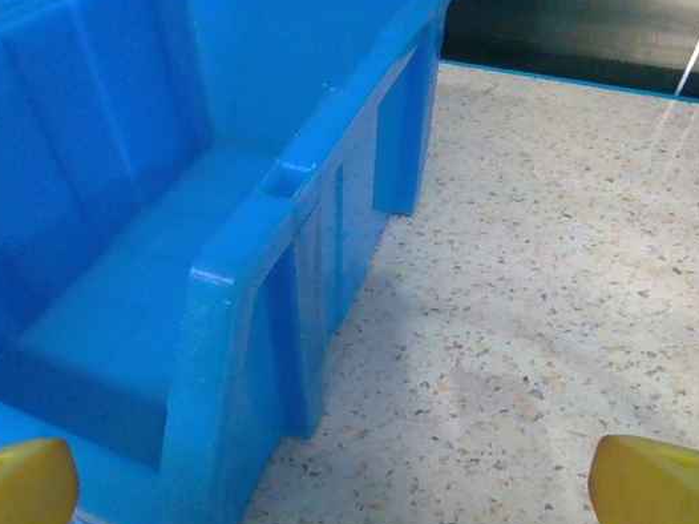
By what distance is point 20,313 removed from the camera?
0.21 m

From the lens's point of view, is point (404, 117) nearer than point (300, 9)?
Yes

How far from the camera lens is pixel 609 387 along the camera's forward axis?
0.681ft

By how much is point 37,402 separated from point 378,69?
0.18 meters

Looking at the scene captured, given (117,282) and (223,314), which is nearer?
(223,314)

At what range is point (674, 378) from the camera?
0.21m

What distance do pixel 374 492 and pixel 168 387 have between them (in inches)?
3.51

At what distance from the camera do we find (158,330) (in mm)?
222

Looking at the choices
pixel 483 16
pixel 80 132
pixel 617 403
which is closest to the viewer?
pixel 617 403

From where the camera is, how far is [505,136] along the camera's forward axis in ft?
1.12

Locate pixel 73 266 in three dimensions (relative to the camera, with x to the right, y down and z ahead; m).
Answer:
(-0.130, 0.002, 0.239)

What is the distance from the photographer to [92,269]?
0.25 meters

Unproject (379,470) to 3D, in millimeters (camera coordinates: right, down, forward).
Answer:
(10, 73, 183)

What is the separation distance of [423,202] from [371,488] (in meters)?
0.16

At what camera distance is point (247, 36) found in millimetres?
279

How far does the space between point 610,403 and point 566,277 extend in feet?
0.22

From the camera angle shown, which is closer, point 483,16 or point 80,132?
point 80,132

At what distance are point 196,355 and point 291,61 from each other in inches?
8.58

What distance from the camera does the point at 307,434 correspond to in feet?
0.61

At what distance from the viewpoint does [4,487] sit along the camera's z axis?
7.2cm

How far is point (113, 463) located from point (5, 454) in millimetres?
50

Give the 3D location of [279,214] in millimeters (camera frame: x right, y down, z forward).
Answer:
(-15, -10, 109)

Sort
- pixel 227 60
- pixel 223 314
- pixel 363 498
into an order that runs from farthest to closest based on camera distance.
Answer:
pixel 227 60 > pixel 363 498 > pixel 223 314
